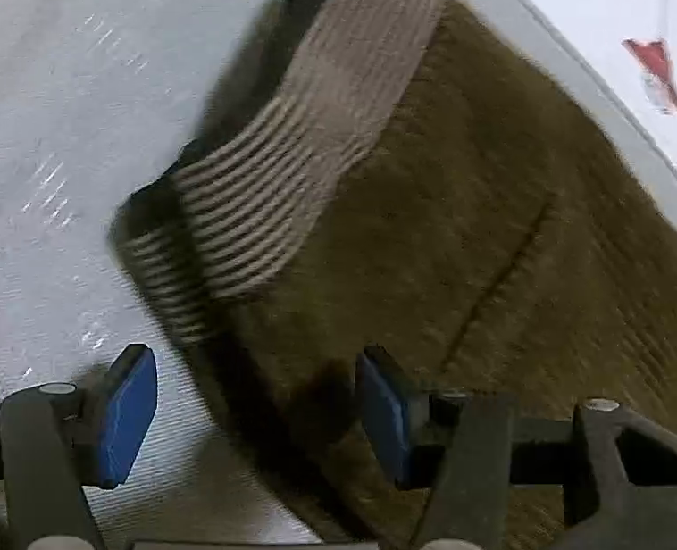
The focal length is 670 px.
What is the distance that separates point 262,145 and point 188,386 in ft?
0.25

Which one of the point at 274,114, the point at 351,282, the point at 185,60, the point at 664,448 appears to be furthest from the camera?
the point at 185,60

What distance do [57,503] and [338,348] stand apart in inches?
4.61

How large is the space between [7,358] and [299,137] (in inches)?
4.06

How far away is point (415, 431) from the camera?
10.6cm

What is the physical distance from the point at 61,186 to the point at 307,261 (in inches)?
3.15

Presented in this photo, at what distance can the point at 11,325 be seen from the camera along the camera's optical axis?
173mm

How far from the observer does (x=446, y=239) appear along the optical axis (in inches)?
8.35

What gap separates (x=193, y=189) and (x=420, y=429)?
0.09 metres

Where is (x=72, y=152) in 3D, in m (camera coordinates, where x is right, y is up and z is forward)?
(-0.082, 0.037, 0.191)

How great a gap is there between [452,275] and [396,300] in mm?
25

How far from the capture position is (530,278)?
237mm

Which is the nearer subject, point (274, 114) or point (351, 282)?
point (274, 114)

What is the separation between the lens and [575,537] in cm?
6.6

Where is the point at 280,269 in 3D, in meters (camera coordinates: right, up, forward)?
(-0.015, 0.001, 0.168)

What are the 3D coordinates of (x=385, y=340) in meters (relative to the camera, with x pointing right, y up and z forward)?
(0.014, -0.020, 0.198)

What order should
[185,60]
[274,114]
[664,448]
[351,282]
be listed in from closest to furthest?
[664,448] < [274,114] < [351,282] < [185,60]

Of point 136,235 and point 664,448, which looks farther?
point 136,235

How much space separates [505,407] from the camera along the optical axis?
10.3cm

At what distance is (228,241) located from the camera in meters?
0.16

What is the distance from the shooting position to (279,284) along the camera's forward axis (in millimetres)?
168

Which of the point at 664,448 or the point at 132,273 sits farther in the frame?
the point at 132,273

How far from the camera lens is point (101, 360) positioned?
185 mm
